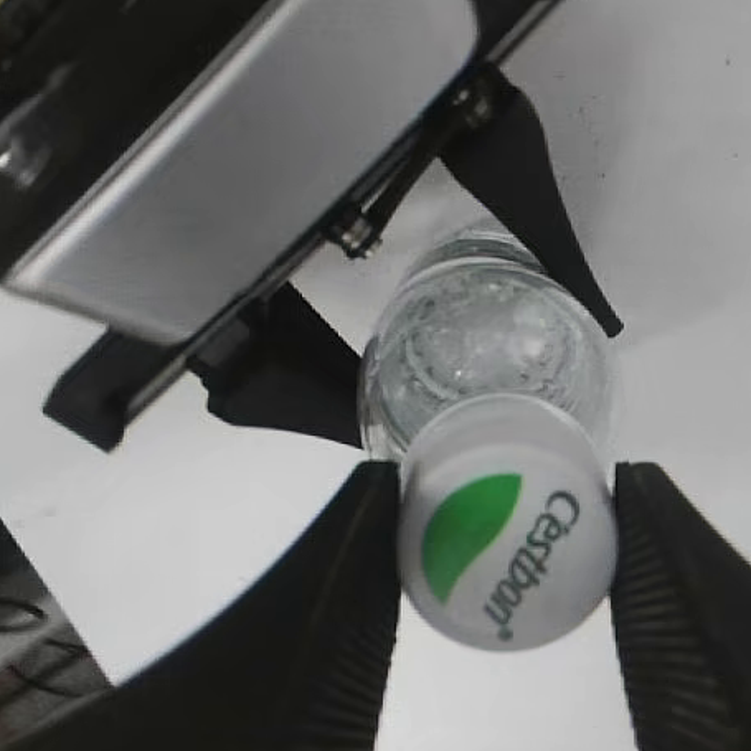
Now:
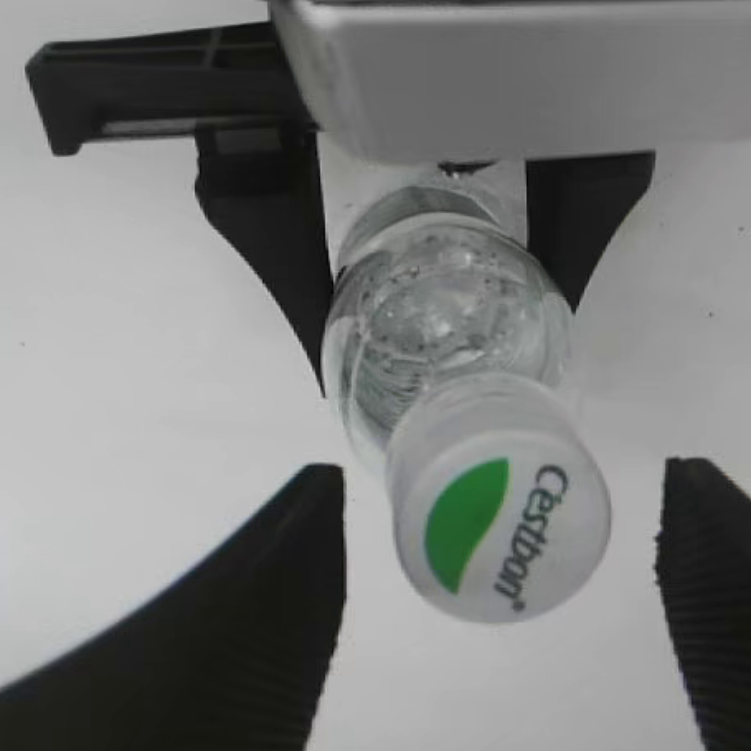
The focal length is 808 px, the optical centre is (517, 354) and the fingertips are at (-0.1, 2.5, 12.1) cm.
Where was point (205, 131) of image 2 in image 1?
[193, 358]
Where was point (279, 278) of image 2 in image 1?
[314, 417]
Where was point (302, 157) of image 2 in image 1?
[268, 326]
